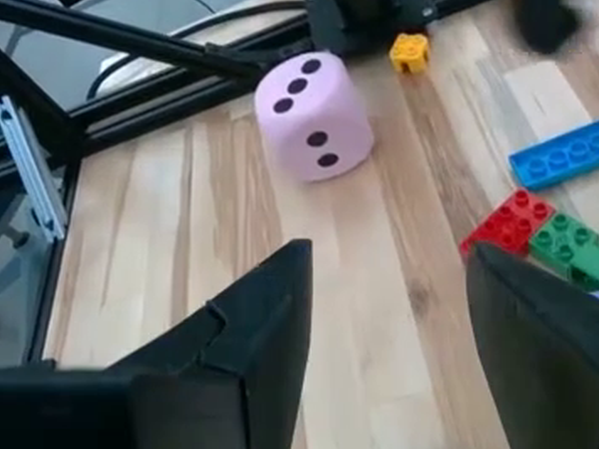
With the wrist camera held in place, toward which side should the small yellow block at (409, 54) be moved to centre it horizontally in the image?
Left.
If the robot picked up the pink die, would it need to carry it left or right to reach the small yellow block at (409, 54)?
Right.
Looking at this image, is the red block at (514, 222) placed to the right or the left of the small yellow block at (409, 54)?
Right.
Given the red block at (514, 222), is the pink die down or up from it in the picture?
Up.
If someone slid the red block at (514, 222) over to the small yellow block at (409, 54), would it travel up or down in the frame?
Up.
